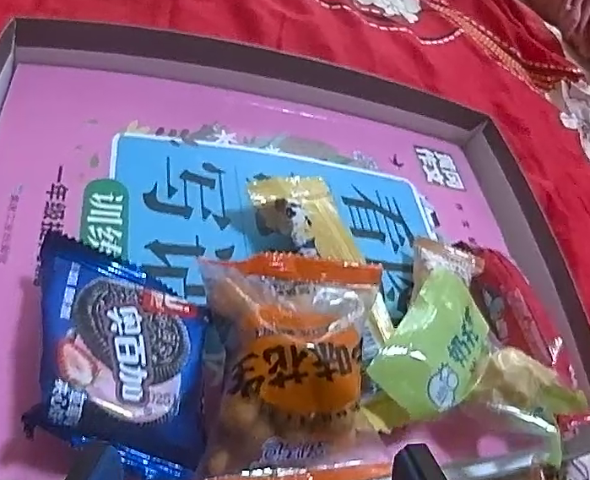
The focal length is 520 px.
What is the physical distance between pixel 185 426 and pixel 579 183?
39.5 centimetres

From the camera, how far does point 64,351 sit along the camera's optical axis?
0.14 metres

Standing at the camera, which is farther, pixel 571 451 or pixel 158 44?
pixel 158 44

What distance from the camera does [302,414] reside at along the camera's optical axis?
0.15 meters

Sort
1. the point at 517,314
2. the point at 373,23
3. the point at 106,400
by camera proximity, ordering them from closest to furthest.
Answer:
the point at 106,400, the point at 517,314, the point at 373,23

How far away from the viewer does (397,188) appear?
0.29m

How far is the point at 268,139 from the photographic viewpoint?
10.68 inches

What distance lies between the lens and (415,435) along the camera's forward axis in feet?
0.64

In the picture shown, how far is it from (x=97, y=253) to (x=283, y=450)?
9.0cm

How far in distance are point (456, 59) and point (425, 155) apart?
156 millimetres

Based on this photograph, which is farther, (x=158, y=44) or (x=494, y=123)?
(x=494, y=123)

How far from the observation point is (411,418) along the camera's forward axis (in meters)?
0.19

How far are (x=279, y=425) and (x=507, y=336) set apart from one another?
13.7cm

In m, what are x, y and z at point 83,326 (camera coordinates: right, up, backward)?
(-0.064, -0.025, -0.149)

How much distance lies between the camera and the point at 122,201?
0.21 meters

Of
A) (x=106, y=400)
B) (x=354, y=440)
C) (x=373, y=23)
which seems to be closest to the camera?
(x=106, y=400)

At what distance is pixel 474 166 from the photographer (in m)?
0.34

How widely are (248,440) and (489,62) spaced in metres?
0.41

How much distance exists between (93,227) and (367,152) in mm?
165

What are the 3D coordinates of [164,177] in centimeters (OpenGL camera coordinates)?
(-5.8, 2.9, -23.0)

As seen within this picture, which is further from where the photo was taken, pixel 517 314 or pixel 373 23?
pixel 373 23

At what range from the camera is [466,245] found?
263 mm

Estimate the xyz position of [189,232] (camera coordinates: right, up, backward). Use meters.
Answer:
(-0.044, 0.003, -0.216)
